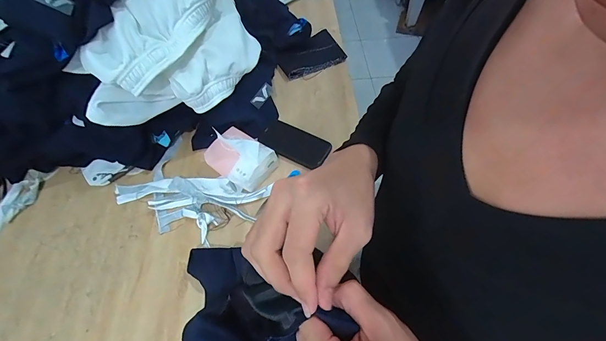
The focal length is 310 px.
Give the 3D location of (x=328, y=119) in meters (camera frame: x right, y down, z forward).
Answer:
(0.058, -0.120, 0.733)

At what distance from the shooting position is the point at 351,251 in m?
0.262

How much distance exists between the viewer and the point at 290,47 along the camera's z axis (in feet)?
2.740

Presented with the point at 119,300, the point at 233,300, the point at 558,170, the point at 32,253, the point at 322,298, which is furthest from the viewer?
the point at 32,253

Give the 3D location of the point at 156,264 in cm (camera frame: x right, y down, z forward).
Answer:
(-26.1, 16.8, 56.0)

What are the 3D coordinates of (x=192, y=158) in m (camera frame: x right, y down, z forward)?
(-0.243, -0.027, 0.694)

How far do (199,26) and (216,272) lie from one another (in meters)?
0.433

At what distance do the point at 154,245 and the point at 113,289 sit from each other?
9.1 centimetres

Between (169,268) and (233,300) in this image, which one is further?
(169,268)

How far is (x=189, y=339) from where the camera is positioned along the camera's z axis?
398 millimetres

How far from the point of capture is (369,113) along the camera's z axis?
0.437 meters

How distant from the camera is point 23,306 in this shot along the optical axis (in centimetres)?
53.2

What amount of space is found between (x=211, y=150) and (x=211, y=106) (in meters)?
0.089

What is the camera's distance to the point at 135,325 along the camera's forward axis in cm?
50.4

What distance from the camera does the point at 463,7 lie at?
24.3 centimetres

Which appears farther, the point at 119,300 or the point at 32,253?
the point at 32,253

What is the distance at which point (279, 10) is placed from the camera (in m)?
0.835

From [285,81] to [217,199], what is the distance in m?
0.371

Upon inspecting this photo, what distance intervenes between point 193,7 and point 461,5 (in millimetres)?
469

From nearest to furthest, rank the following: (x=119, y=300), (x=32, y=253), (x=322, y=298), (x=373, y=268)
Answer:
(x=322, y=298) → (x=373, y=268) → (x=119, y=300) → (x=32, y=253)

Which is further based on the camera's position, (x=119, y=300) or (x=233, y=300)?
(x=119, y=300)

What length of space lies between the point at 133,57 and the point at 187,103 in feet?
0.409

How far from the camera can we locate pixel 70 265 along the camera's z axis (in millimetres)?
572
